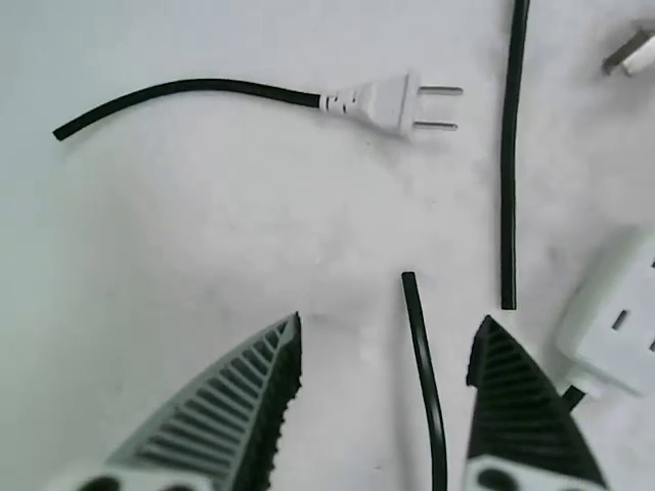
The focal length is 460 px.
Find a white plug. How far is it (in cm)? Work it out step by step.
Position in the image: (385, 102)
Endpoints: (384, 131), (397, 76)
Span in pixels = sqrt((397 - 384)^2 + (131 - 76)^2) = 57 px
Real span: about 2.0 cm
Distance = focal length * real span / span in pixels = 460 * 2.0 / 57 = 16.1 cm
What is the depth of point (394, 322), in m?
0.18
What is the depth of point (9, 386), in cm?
22.7
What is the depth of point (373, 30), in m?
0.18
